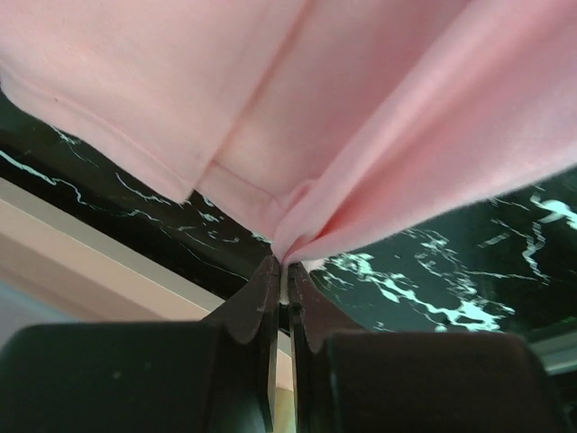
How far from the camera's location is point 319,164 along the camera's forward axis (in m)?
0.16

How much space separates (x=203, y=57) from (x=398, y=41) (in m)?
0.08

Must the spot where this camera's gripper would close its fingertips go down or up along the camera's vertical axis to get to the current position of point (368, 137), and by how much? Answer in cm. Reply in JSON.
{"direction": "up", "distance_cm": 5.1}

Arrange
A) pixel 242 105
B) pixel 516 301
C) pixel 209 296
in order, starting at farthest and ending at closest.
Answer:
pixel 209 296
pixel 516 301
pixel 242 105

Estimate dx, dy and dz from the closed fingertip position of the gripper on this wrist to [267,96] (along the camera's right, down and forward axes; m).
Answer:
(-0.008, -0.073, 0.005)

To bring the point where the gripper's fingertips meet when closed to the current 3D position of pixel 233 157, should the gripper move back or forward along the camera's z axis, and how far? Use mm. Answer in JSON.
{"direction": "forward", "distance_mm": 29}

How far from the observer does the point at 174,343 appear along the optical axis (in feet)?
0.13

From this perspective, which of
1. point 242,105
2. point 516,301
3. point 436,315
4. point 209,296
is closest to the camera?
point 242,105

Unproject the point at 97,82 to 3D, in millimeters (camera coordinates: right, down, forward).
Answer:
(-95, -68, 171)

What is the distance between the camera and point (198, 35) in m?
0.15

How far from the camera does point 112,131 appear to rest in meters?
0.19

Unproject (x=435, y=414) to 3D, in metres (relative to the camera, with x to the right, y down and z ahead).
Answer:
(0.012, 0.016, 0.029)

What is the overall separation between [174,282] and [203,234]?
0.05 m

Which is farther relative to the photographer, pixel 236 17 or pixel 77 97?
pixel 77 97

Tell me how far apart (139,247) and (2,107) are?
5.16 inches

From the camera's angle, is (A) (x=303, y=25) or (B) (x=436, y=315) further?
(B) (x=436, y=315)

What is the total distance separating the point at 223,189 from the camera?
0.638ft

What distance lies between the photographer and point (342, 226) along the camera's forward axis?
5.50 inches

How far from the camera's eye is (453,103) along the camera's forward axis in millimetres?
127

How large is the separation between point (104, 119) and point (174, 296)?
0.465 feet

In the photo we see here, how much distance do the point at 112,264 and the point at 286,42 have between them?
20.9 cm

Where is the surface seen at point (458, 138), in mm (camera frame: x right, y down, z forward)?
(62, -30, 128)

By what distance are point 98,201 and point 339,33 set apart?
0.22 m

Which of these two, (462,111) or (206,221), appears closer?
(462,111)

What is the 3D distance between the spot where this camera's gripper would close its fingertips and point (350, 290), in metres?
0.12

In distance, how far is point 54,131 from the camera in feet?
0.72

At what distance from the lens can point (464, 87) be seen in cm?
12.3
